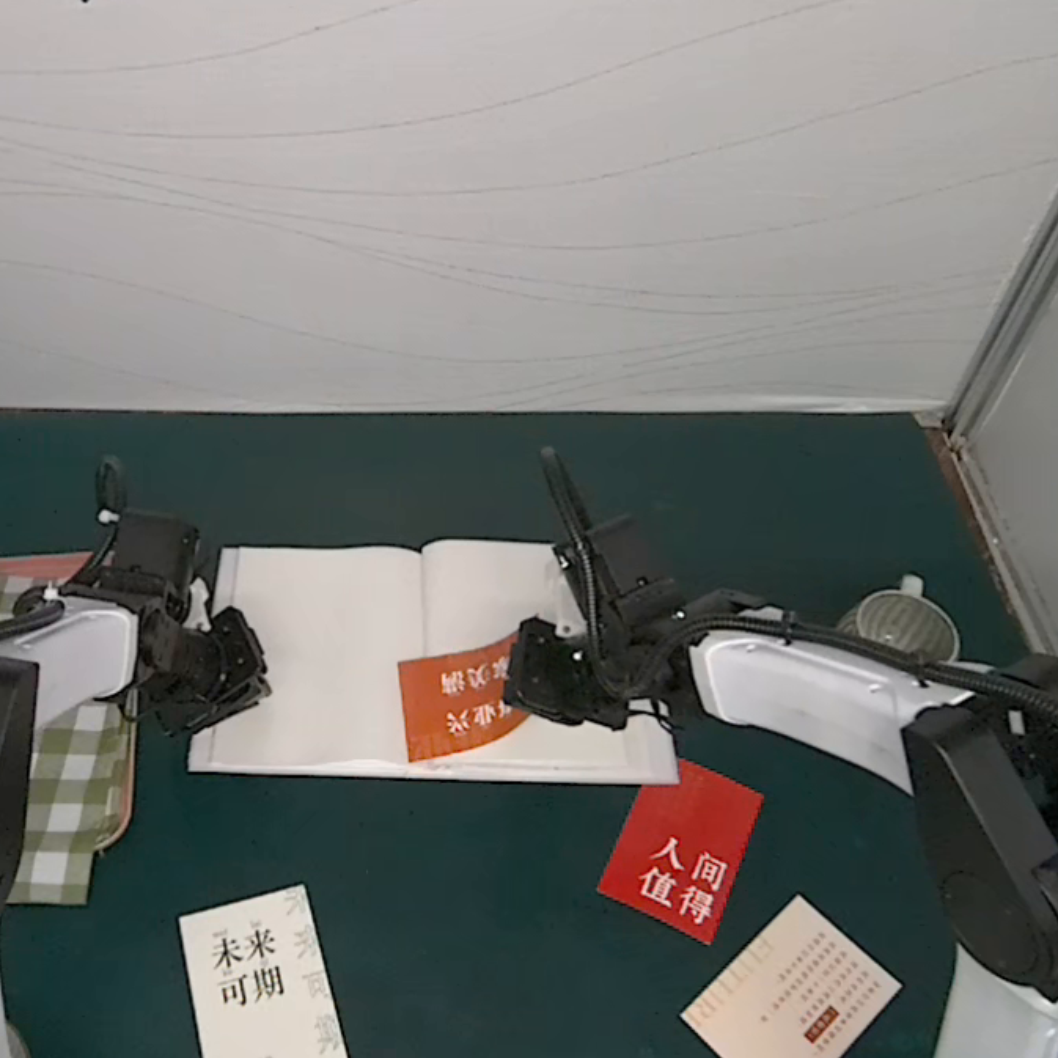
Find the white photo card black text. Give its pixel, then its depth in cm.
(268, 1022), 84.4 cm
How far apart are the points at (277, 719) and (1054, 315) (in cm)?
84.4
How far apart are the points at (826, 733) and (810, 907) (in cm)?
35.3
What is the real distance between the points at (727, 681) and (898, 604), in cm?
42.3
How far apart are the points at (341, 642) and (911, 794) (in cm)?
58.7
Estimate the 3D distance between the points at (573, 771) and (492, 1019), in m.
0.21
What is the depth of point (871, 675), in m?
0.60
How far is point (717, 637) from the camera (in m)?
0.69
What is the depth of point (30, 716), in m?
0.56
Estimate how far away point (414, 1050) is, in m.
0.83
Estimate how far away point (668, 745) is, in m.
0.98
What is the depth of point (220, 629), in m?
0.93
